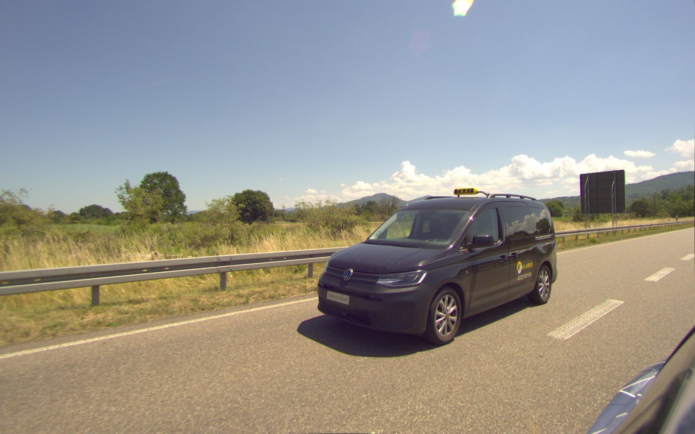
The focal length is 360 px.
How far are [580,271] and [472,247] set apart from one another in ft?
21.7

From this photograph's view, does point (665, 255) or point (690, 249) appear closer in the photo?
point (665, 255)

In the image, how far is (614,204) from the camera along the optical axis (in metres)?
30.4

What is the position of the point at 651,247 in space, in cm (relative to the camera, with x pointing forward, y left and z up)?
(1571, -1349, -147)

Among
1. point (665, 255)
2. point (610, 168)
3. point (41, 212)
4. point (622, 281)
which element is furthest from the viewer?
point (610, 168)

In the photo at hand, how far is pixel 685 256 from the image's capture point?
12.5 meters

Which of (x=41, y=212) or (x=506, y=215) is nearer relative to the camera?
(x=506, y=215)

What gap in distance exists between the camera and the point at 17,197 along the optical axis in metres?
28.0

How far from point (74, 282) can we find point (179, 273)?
4.72 ft

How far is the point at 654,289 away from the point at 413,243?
568 centimetres

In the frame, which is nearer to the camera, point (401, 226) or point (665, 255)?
point (401, 226)

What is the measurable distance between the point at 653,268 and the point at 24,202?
38808 mm

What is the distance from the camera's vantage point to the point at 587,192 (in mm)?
32031

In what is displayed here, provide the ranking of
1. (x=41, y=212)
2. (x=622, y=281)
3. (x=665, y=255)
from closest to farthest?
(x=622, y=281) → (x=665, y=255) → (x=41, y=212)

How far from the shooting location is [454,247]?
14.8 ft

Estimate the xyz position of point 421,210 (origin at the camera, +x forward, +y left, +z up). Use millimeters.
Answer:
(5988, -1310, 34)

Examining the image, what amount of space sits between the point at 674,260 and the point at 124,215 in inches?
1603

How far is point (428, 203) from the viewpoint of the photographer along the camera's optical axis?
610 centimetres

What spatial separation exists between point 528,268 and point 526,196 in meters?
1.29

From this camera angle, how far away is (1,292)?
473 centimetres

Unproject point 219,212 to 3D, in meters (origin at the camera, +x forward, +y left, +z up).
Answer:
(27.93, 9.62, 0.04)

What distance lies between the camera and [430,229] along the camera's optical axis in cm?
659

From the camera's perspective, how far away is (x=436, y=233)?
6394mm
